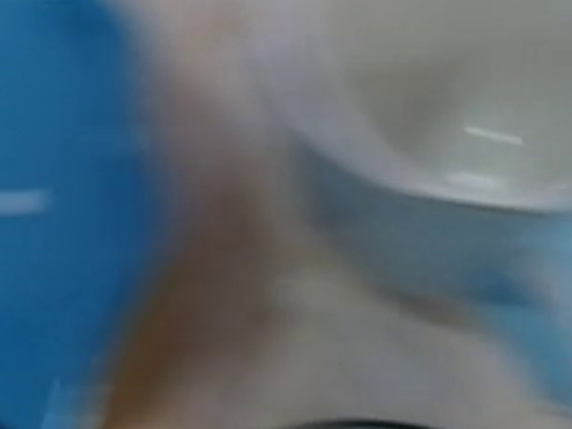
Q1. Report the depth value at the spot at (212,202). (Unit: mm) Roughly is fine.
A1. Maybe 279 millimetres.

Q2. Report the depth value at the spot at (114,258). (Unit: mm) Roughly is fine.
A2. Maybe 202 millimetres.

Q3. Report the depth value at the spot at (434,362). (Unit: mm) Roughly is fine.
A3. Maybe 265 millimetres.

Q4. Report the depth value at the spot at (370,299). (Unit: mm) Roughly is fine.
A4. Maybe 270 millimetres.

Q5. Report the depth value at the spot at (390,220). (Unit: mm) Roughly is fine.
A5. Maybe 182 millimetres.

